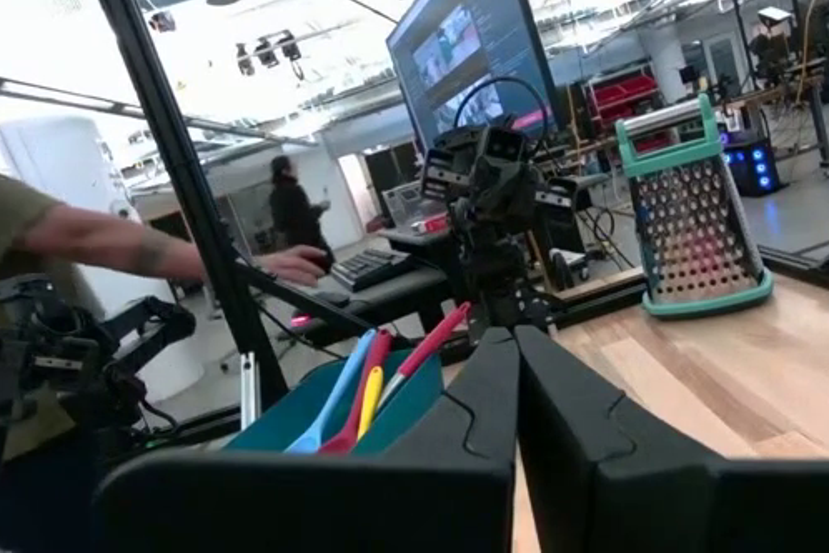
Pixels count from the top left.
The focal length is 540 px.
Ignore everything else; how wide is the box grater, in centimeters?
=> 12
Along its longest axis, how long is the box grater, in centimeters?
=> 25
